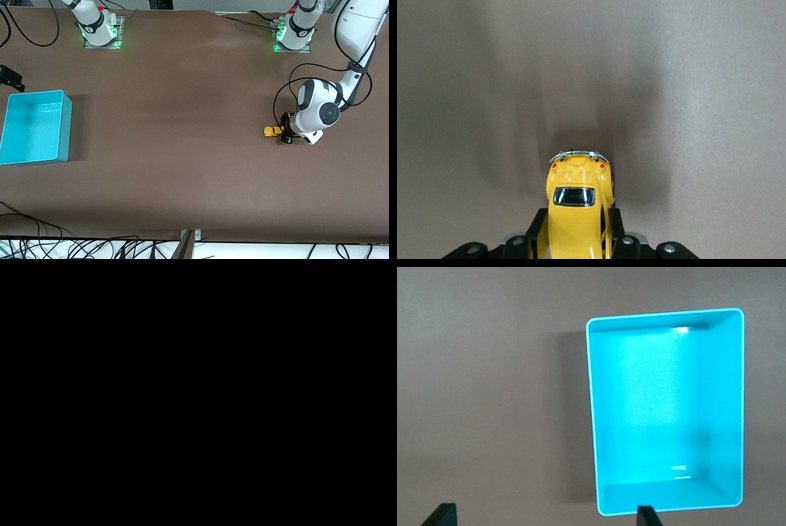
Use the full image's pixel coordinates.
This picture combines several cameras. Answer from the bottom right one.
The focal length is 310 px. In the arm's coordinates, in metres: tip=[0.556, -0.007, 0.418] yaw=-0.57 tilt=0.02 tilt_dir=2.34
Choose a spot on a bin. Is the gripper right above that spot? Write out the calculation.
Bin: pixel (726, 408)
Spot straight below the gripper: (565, 407)
Offset right in the image ≈ 0.269 m
Offset up in the image ≈ 0.004 m
Image right, in the arm's axes = (cos(yaw), sin(yaw)) = (cos(-0.57), sin(-0.57)) = (0.842, -0.540)
Image up, in the arm's axes = (-sin(yaw), cos(yaw)) = (0.540, 0.842)
Move = offset right * image right + offset up * image up = 0.269 * (0.842, -0.540) + 0.004 * (0.540, 0.842) = (0.229, -0.142) m
Target = tip + move = (0.556, -0.007) + (0.229, -0.142) = (0.785, -0.149) m
Length of the move = sqrt(0.229^2 + (-0.142)^2) = 0.269 m
Lined up (within 0.02 m)? 0.269 >= 0.02, so no
